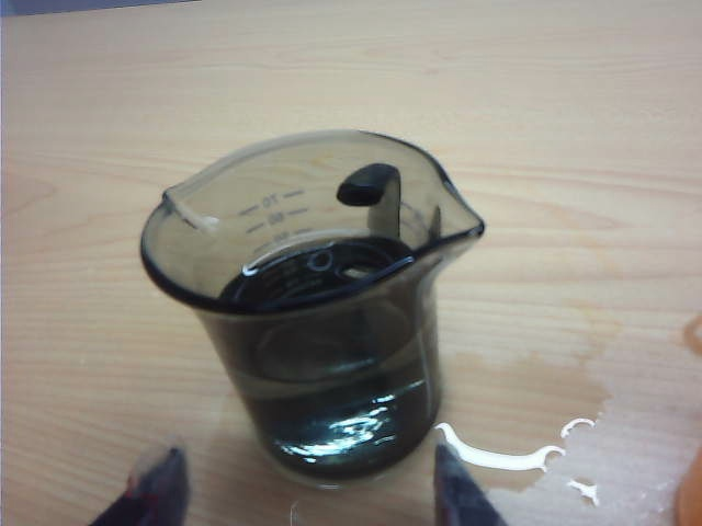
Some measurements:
Prompt: Tell me the distance from the viewpoint to the spot at pixel [66, 114].
Response: ~32.6 centimetres

Prompt: what's the real distance the spot at pixel [120, 482] to the spot at pixel [66, 114]
Response: ~28.5 centimetres

Prompt: The spot at pixel [574, 139] — depth?
Response: ~21.8 centimetres

Prompt: At what distance from the camera does the spot at pixel [271, 73] appear?
Response: ~33.5 centimetres

